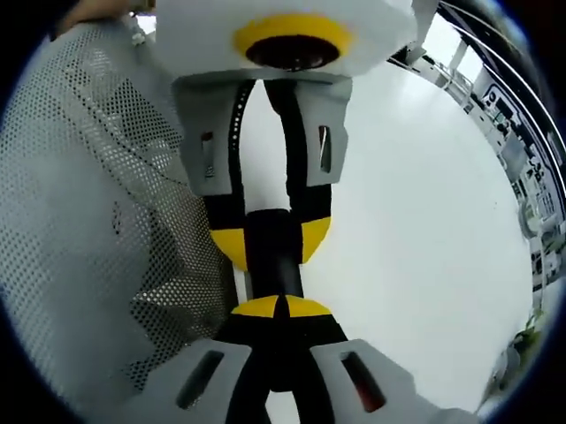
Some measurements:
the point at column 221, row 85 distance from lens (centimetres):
6
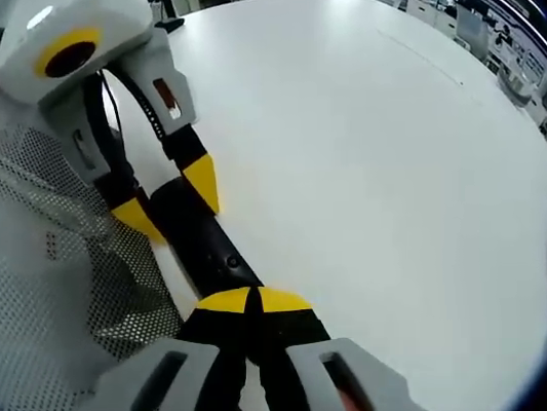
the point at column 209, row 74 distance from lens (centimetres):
25
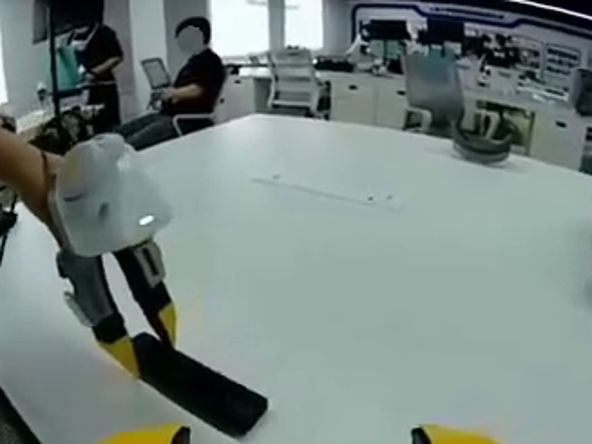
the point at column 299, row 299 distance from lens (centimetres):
41
